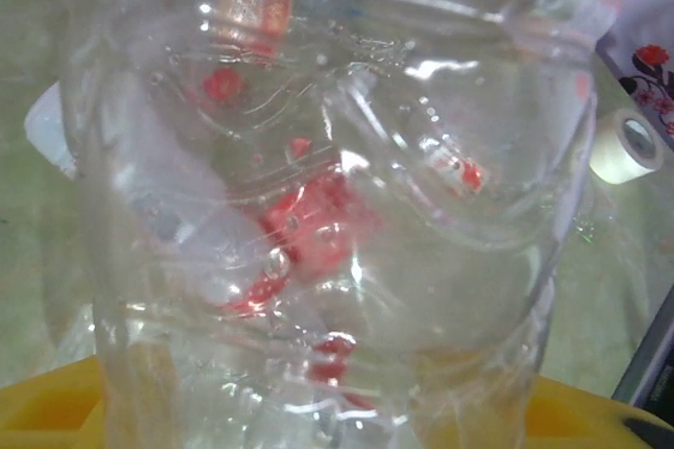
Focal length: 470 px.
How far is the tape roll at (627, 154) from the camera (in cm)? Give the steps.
Actual span: about 6.4 cm
Edges: (610, 114), (635, 178)
Apparent span = sqrt((635 - 610)^2 + (178 - 114)^2) = 69 px
Depth = focal length * actual span / apparent span = 470 * 6.4 / 69 = 43.6 cm
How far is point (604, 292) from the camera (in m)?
0.401
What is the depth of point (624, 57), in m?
0.575
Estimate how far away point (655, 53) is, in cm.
55.1
